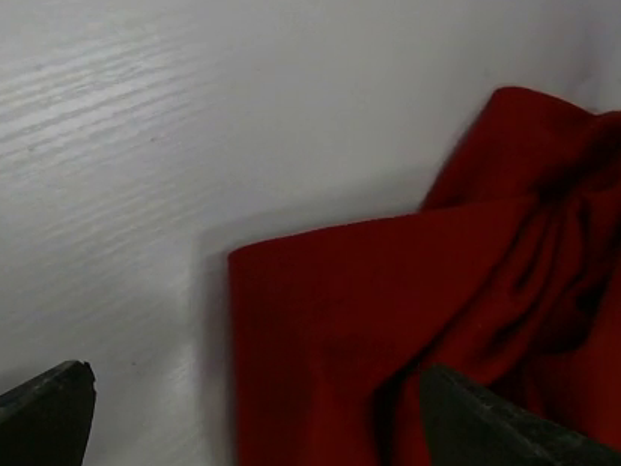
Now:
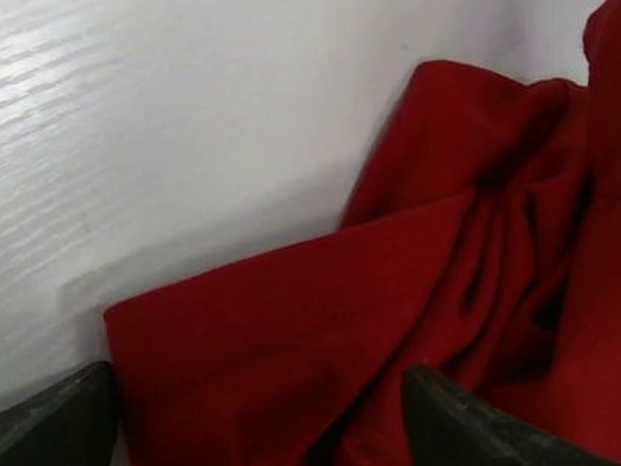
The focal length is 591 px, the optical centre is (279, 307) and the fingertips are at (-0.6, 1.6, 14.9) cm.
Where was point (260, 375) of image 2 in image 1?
[344, 320]
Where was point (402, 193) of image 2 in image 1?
[472, 191]
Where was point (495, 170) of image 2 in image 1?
[557, 181]
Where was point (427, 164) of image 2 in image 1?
[496, 170]
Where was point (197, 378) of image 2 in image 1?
[295, 316]
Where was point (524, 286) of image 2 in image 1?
[571, 277]
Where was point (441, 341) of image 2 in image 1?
[493, 314]
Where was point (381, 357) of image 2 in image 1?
[441, 320]
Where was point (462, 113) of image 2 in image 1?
[530, 131]
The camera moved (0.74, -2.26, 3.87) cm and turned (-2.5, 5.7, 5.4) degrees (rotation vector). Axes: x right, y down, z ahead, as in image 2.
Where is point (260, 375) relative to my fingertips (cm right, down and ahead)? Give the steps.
In image 1: (344, 320)
Lens distortion: small
With the camera's turn undone = (344, 320) rotated by (2.5, -5.7, -5.4) degrees = (285, 291)
Disparity in y = 291 - 375 = -84 px
Pixels from centre = 291 - 307 = -16 px
Depth = (focal length × move down - pixels from centre × move ahead) / disparity = (591 × (-2.26) - (-16) × 3.87) / (-84) = (-1335.66 - (-61.92)) / (-84) = -1273.74 / (-84) = 15.2 cm
Right of the camera = (x - centre x) × depth / focal length = (260 - 279) × 15.2 / 591 = -0.5 cm
Down from the camera = (y - centre y) × depth / focal length = (375 - 307) × 15.2 / 591 = 1.7 cm
Offset = (right, down, depth) - fingertips = (-0.5, 1.7, 15.2) - (-0.6, 1.6, 14.9) = (0.1, 0.1, 0.3) cm
Is that point where the fingertips would close? yes
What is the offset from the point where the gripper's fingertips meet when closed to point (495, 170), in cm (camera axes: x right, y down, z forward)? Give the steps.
In image 1: (557, 181)
Lens distortion: small
With the camera's turn undone = (557, 181) rotated by (2.5, -5.7, -5.4) degrees = (477, 137)
Disparity in y = 137 - 170 = -33 px
Pixels from centre = 137 - 307 = -170 px
Depth = (focal length × move down - pixels from centre × move ahead) / disparity = (591 × (-2.26) - (-170) × 3.87) / (-33) = (-1335.66 - (-657.9)) / (-33) = -677.76 / (-33) = 20.5 cm
Right of the camera = (x - centre x) × depth / focal length = (495 - 279) × 20.5 / 591 = 7.5 cm
Down from the camera = (y - centre y) × depth / focal length = (170 - 307) × 20.5 / 591 = -4.8 cm
Offset = (right, down, depth) - fingertips = (7.5, -4.8, 20.5) - (-0.6, 1.6, 14.9) = (8.1, -6.4, 5.6) cm
Is that point where the fingertips would close? no
